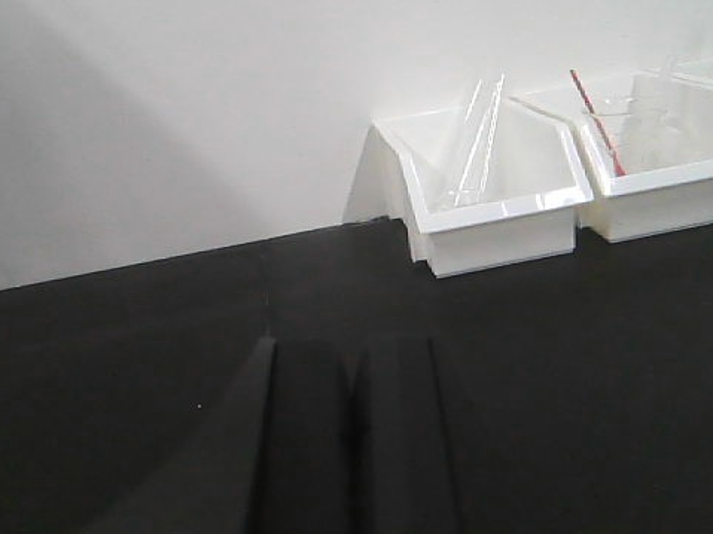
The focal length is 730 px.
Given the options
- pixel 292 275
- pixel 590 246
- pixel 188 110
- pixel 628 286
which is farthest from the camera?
pixel 188 110

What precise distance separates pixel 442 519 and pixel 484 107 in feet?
2.549

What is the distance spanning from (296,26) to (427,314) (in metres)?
0.358

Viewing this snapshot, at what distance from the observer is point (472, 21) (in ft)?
2.575

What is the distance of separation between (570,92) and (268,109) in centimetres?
34.2

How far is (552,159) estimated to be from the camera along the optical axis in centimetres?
66.2

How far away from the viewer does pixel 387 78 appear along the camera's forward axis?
795mm

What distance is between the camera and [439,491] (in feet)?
0.271

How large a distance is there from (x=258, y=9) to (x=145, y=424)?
447 mm

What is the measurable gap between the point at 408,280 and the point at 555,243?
13.5 centimetres

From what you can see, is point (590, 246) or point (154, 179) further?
point (154, 179)

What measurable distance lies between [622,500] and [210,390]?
0.948ft

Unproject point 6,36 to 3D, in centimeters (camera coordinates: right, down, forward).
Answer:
(-35.4, -23.4, 73.0)

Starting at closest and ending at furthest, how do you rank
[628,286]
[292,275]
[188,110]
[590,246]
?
[628,286] → [590,246] → [292,275] → [188,110]

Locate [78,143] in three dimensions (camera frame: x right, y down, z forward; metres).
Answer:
(-0.297, -0.132, 0.777)

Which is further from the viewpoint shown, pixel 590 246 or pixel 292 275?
pixel 292 275

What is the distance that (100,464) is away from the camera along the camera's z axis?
478 mm

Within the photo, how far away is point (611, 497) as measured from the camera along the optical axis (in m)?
0.381

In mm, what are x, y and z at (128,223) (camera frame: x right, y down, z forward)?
(-252, -48, 815)

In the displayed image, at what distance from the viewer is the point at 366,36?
0.776 m

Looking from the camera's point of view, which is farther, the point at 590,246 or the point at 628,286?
the point at 590,246

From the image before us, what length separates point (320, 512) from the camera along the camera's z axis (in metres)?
0.082

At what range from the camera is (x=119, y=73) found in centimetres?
75.8
